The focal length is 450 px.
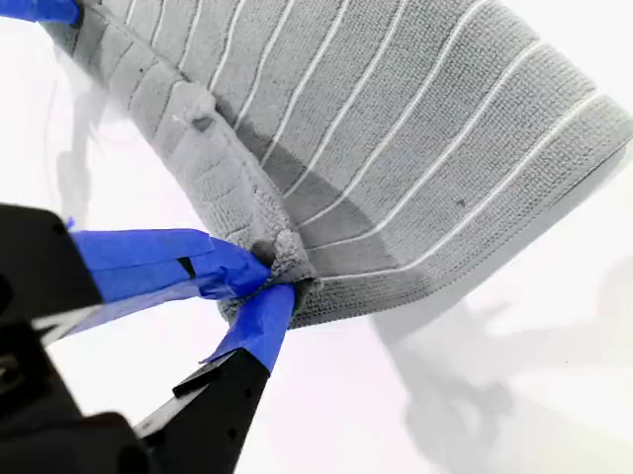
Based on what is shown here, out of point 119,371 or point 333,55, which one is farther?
point 119,371

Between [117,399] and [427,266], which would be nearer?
[427,266]

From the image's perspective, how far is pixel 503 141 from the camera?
0.465 feet

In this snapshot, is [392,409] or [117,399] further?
[117,399]

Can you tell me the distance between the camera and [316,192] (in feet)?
0.62

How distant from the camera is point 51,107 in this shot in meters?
0.31

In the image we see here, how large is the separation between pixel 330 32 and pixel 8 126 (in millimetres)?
303

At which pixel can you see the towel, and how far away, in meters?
(397, 149), 0.165 meters

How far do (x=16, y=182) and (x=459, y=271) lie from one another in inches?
13.91

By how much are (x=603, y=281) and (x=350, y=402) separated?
0.380 ft

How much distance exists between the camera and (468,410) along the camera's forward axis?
0.589 ft

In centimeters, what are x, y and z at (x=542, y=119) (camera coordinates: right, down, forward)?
(6.7, -3.5, 13.5)

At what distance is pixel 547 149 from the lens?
135 millimetres

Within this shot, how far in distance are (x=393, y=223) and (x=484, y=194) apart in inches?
1.40

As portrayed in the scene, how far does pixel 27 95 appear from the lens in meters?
0.33

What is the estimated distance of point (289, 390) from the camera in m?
0.23

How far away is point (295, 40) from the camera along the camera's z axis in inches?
7.11

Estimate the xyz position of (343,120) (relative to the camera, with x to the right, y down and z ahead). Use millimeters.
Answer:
(9, -46, 176)
